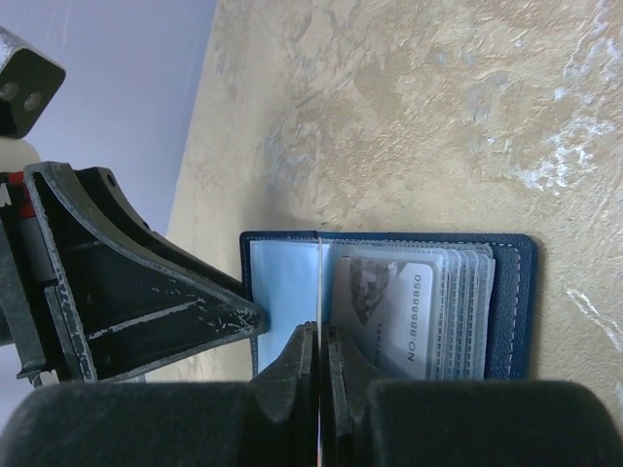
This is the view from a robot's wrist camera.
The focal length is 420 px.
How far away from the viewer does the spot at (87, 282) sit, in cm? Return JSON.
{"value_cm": 19.1}
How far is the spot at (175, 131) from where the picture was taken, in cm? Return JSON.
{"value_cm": 45.7}
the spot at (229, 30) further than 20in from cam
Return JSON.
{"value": false}
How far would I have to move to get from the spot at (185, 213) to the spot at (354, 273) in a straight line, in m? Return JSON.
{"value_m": 0.300}
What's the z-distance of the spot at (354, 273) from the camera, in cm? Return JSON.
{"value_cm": 15.8}
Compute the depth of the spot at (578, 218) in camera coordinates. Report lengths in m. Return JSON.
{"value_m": 0.097}
